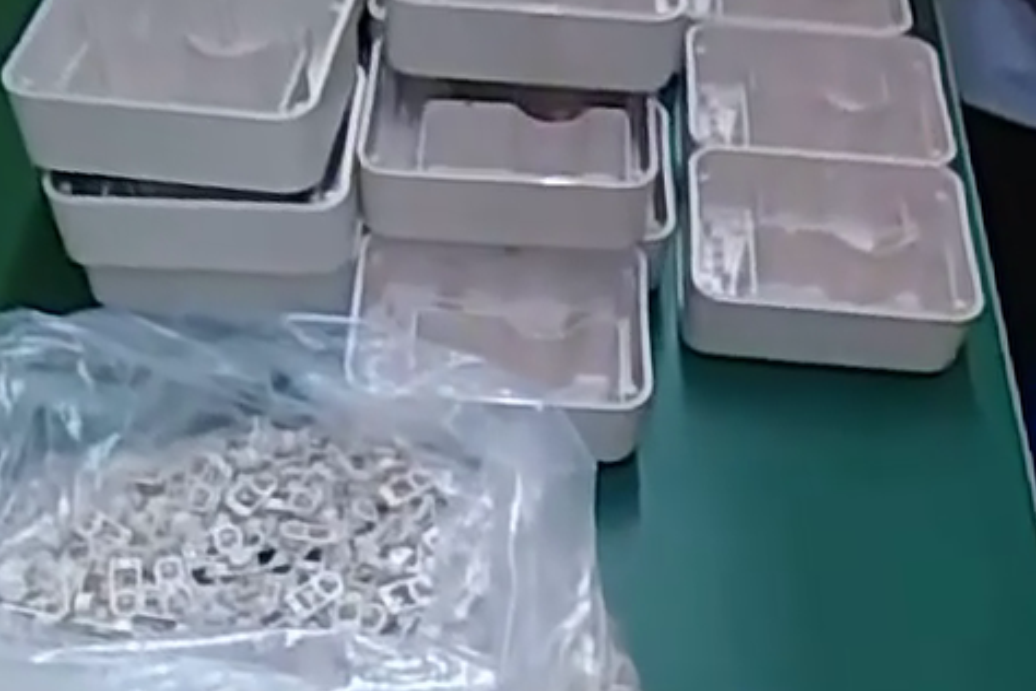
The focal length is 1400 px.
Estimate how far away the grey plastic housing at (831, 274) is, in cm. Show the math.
Opposite edges: (683, 263), (978, 263)
Physical span ≈ 13.6 cm
Apparent span = 978 − 683 = 295 px
Distance = focal length × physical span ÷ apparent span = 1400 × 13.6 ÷ 295 = 64.5 cm
